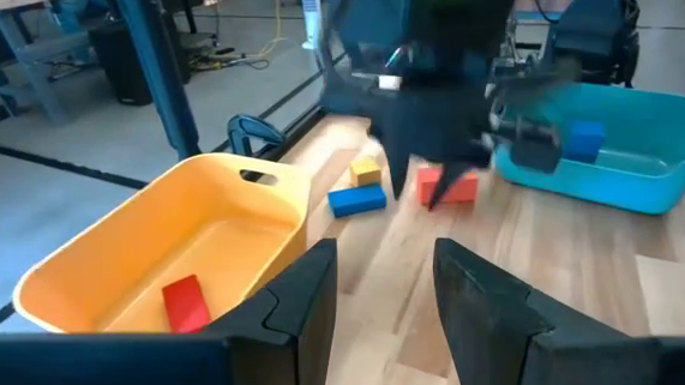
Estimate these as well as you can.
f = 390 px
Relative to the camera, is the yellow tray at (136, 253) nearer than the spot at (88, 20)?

Yes.

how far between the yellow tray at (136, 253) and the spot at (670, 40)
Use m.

About 4.379 m, straight-line.

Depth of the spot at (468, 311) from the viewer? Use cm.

The spot at (468, 311) sits about 8.1 cm away.

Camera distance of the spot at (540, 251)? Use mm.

The spot at (540, 251) sits about 355 mm away.

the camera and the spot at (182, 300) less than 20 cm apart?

No.

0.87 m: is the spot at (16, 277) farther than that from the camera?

Yes.

